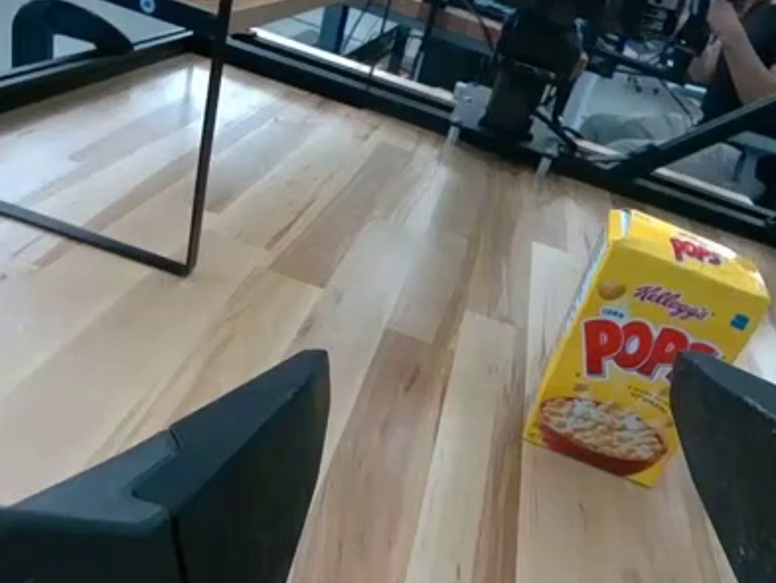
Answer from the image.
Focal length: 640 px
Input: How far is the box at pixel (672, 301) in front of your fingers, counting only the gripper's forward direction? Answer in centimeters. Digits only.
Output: 16.7
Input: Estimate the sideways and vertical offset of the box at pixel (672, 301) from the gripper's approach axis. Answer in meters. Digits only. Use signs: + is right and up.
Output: +0.088, -0.055
